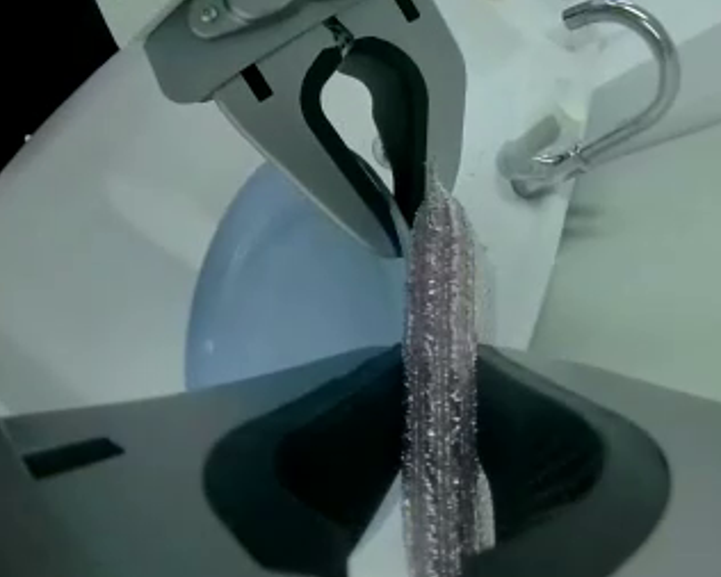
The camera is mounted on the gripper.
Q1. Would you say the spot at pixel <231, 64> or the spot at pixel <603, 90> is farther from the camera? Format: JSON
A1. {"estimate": "spot at pixel <603, 90>"}

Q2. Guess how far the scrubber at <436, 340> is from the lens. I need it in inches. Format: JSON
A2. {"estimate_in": 4.1}

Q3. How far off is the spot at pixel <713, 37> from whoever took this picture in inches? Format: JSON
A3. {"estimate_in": 9.1}

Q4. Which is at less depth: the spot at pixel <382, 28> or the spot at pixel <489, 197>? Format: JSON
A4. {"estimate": "spot at pixel <382, 28>"}

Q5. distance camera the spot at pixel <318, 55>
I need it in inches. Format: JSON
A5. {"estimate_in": 4.3}

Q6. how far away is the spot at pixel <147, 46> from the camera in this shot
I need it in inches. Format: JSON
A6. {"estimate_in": 3.8}

